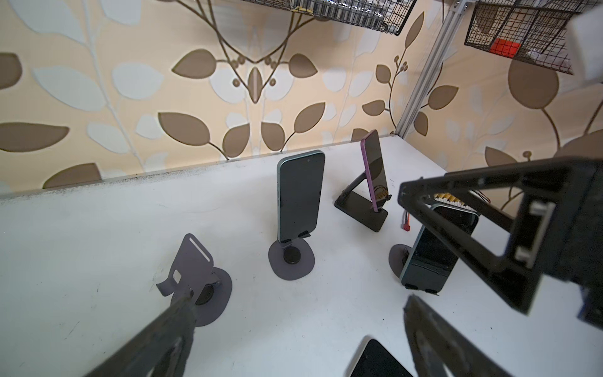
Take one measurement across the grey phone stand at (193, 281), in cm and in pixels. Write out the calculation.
Physical size ~ 10.3 cm
Opposite edges: (173, 261), (223, 310)
Apparent size = sqrt((223 - 173)**2 + (310 - 261)**2) = 70 px
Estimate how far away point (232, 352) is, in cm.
28.0
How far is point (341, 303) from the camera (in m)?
0.34
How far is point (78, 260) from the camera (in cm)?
33.5
